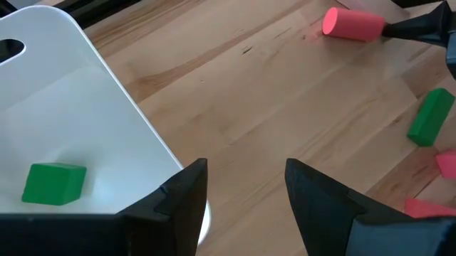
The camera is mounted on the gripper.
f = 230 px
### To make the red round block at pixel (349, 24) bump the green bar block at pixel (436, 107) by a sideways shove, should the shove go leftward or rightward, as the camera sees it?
Rightward

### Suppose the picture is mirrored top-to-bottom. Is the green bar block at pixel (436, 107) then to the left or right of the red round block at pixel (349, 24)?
Right

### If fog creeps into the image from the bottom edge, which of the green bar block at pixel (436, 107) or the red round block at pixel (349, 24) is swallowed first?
The green bar block

